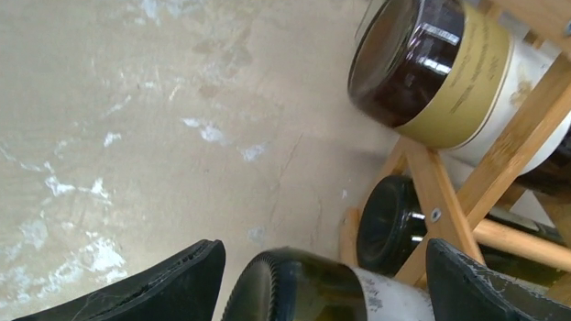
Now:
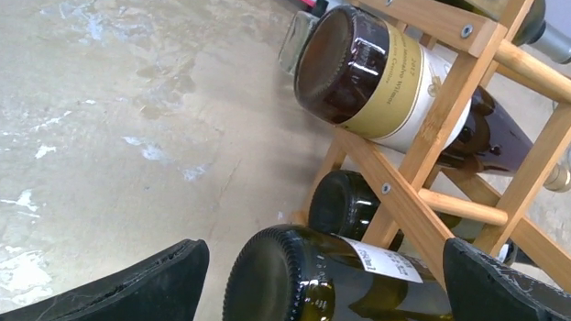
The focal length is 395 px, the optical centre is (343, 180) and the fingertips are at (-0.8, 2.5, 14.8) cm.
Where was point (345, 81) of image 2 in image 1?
[400, 78]
